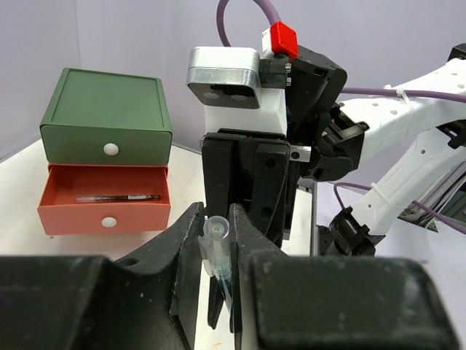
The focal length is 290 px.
**Question:** How wide should I open the fingers to get around the green top drawer at (105,118)?
**Answer:** Roughly 7.2 in.

**Question:** Let me know the depth of the green top drawer at (105,118).
**Answer:** Close to 17.5 in.

